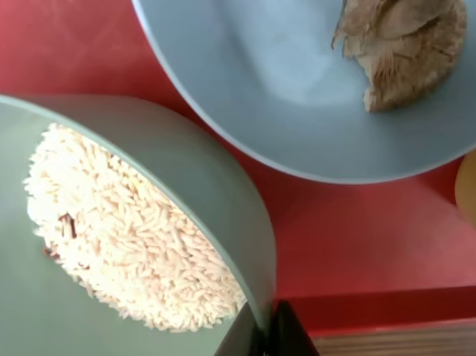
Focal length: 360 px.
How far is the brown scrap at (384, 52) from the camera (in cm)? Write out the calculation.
Physical size ≈ 3.6 cm
Edge pixels: (343, 52), (460, 52)
Size in the image = 460 - 343 = 117 px
Distance from the camera = focal length × physical size / size in the image = 360 × 3.6 / 117 = 11.1 cm
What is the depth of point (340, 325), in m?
0.183
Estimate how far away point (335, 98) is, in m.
0.128
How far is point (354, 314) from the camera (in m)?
0.187
